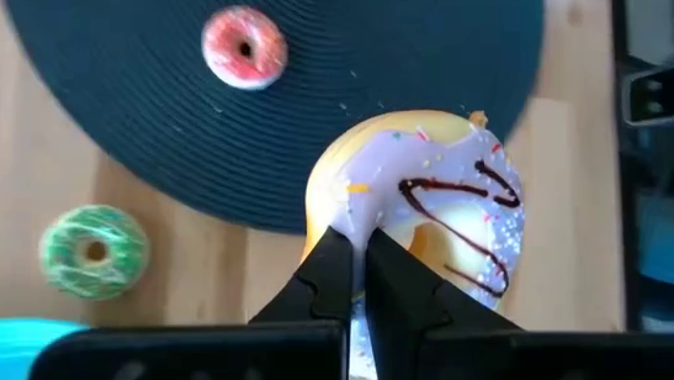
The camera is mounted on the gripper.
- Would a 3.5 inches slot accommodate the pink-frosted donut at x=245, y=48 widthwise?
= Yes
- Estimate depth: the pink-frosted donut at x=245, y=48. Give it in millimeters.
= 249
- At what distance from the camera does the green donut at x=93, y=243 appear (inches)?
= 8.8
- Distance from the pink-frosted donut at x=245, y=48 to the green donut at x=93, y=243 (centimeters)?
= 14.5
